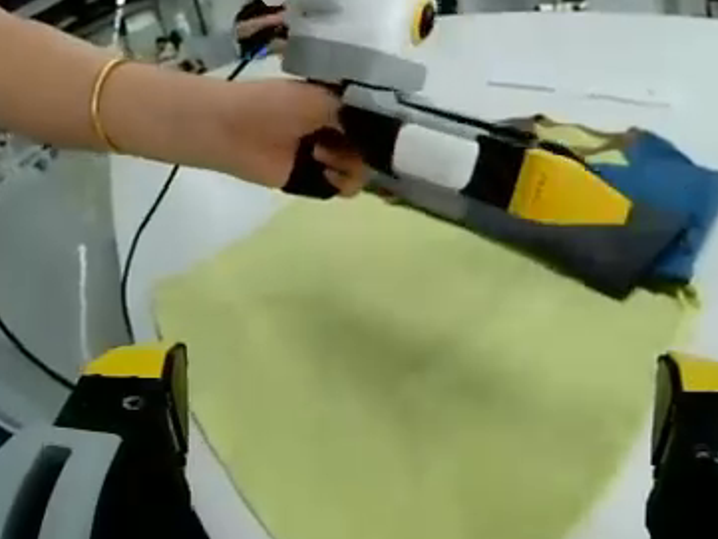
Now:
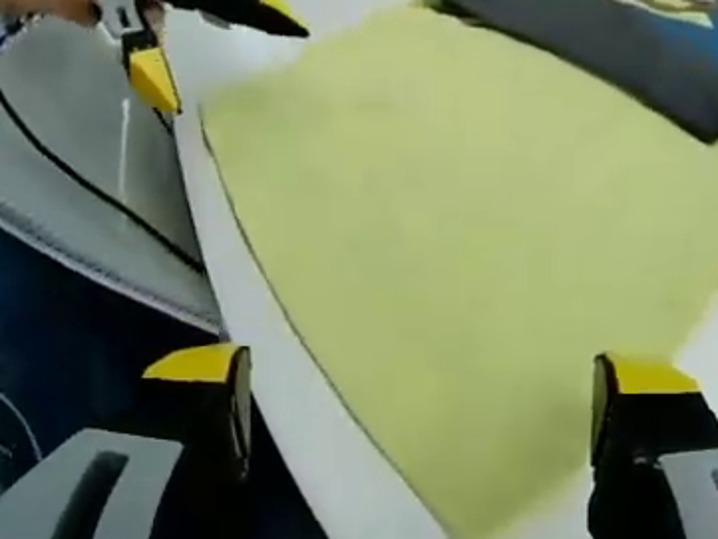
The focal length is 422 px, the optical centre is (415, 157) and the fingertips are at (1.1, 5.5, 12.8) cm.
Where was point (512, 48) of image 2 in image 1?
[427, 224]
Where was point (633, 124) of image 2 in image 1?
[545, 292]
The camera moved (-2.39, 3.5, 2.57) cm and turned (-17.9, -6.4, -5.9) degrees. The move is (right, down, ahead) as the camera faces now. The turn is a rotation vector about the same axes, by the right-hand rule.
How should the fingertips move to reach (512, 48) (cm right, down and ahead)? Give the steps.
Match in image 1: (427, 224)
Lens distortion: too large to triangulate
Estimated depth ≈ 29.8 cm
Right of the camera ≈ 7.1 cm
Down from the camera ≈ -8.0 cm
From the fingertips = (right, down, depth) − fingertips = (7.1, -8.0, 29.8) − (1.1, 5.5, 12.8) = (6.0, -13.5, 17.0) cm
Between the fingers? no
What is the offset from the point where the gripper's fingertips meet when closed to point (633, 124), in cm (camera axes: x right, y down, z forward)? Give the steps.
Match in image 1: (545, 292)
Lens distortion: too large to triangulate
Estimated depth ≈ 21.5 cm
Right of the camera ≈ 12.2 cm
Down from the camera ≈ -1.9 cm
From the fingertips = (right, down, depth) − fingertips = (12.2, -1.9, 21.5) − (1.1, 5.5, 12.8) = (11.1, -7.4, 8.7) cm
Between the fingers? no
